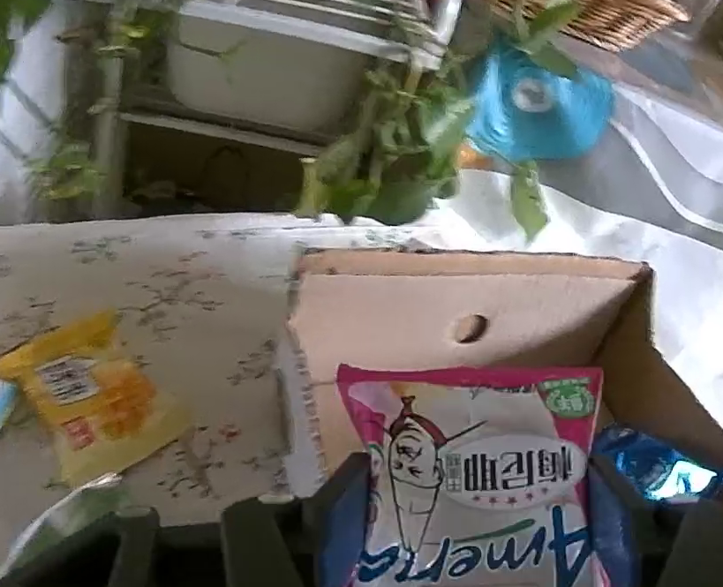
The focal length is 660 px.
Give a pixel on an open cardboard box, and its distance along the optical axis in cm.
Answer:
[472,304], 31.0 cm

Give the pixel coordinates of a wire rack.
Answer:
(278, 3)

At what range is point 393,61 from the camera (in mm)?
318

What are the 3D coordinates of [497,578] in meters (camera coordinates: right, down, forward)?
(0.025, 0.056, 0.118)

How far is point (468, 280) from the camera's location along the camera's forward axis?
29.9 centimetres

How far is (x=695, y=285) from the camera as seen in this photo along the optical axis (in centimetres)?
53.2

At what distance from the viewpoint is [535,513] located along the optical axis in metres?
0.124

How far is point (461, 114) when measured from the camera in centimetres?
35.0

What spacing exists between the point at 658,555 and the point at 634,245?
463 millimetres

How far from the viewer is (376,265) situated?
0.276 metres

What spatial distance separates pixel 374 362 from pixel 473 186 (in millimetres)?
215

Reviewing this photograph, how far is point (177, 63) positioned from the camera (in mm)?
584

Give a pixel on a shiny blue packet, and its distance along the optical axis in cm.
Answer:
(666,471), 24.9 cm

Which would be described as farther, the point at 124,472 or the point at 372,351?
the point at 372,351

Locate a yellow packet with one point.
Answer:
[88, 401]

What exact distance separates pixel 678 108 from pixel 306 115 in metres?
0.338

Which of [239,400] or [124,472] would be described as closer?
[124,472]

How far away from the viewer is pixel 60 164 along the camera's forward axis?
0.330 metres

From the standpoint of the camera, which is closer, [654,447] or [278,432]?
[654,447]

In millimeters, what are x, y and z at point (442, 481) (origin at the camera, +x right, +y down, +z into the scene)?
(16, 39, 131)

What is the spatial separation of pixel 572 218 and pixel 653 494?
0.957ft
